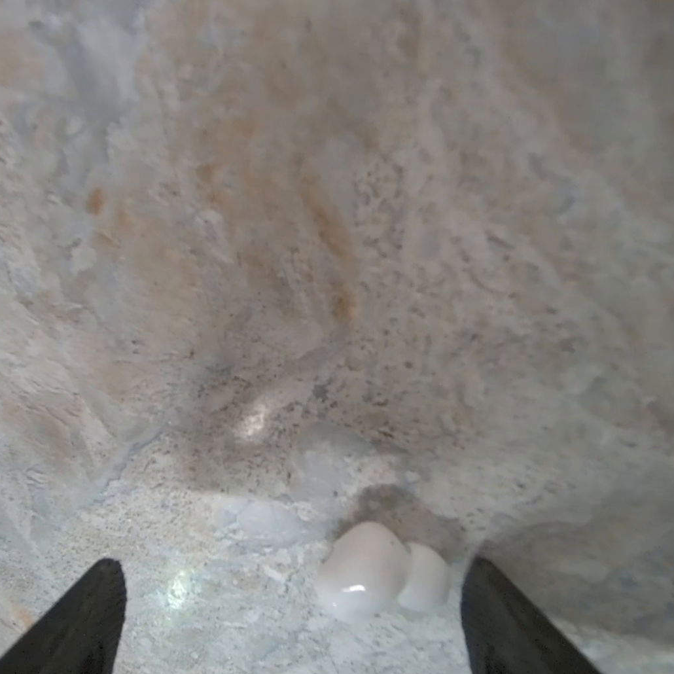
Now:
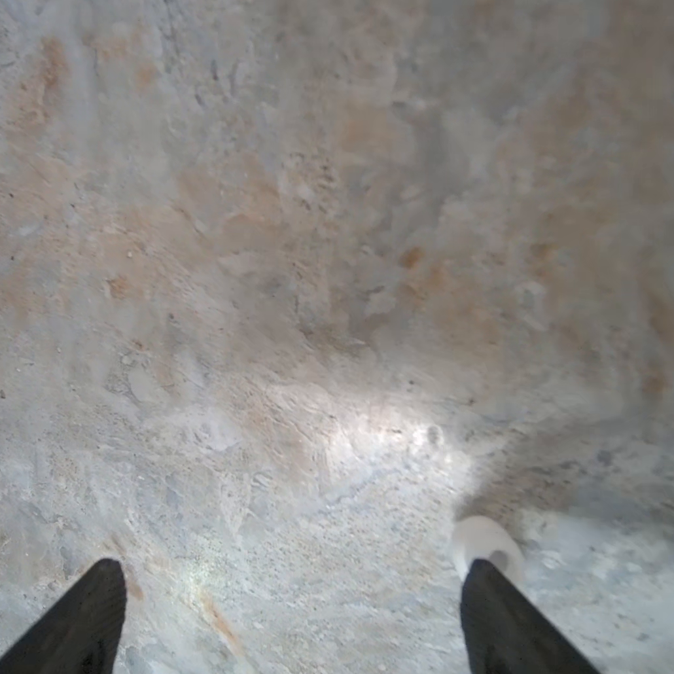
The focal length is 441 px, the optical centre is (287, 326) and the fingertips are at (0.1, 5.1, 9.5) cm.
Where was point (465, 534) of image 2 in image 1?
[225, 499]
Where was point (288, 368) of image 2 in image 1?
[22, 347]
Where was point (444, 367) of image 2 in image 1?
[158, 320]
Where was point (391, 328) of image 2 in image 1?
[100, 284]
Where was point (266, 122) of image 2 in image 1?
out of view
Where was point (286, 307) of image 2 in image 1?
[0, 278]
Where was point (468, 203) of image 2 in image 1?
[128, 129]
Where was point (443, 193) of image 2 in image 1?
[104, 122]
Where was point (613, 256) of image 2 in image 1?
[270, 169]
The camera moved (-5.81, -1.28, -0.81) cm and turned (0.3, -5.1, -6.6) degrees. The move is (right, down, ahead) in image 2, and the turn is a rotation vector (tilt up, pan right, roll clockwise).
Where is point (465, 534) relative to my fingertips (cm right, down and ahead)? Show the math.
Match in image 1: (225, 499)
Lens distortion: small
Corrected for the turn = (225, 499) rotated by (-0.3, 5.1, 6.6) degrees = (245, 494)
Shift in x = 245 - 465 = -220 px
Pixels from centre = 245 - 287 = -42 px
Depth = (focal length * move right - pixels from centre * move ahead) / shift = (441 * (-5.81) - (-42) * (-0.81)) / (-220) = (-2562.21 - 34.02) / (-220) = -2596.23 / (-220) = 11.8 cm
Right of the camera ≈ 4.8 cm
Down from the camera ≈ 5.2 cm
From the fingertips = (right, down, depth) - fingertips = (4.8, 5.2, 11.8) - (0.1, 5.1, 9.5) = (4.7, 0.1, 2.3) cm
Would closing now pinch that exact spot? no
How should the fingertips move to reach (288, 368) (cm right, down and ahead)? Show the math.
Match in image 1: (22, 347)
Lens distortion: small
Corrected for the turn = (22, 347) rotated by (-0.3, 5.1, 6.6) degrees = (72, 321)
Shift in x = 72 - 288 = -216 px
Pixels from centre = 72 - 287 = -215 px
Depth = (focal length * move right - pixels from centre * move ahead) / shift = (441 * (-5.81) - (-215) * (-0.81)) / (-216) = (-2562.21 - 174.15) / (-216) = -2736.36 / (-216) = 12.7 cm
Right of the camera = (x - centre x) * depth / focal length = (288 - 287) * 12.7 / 441 = 0.0 cm
Down from the camera = (y - centre y) * depth / focal length = (368 - 326) * 12.7 / 441 = 1.2 cm
From the fingertips = (right, down, depth) - fingertips = (0.0, 1.2, 12.7) - (0.1, 5.1, 9.5) = (-0.1, -3.9, 3.2) cm
Would closing now pinch that exact spot? no
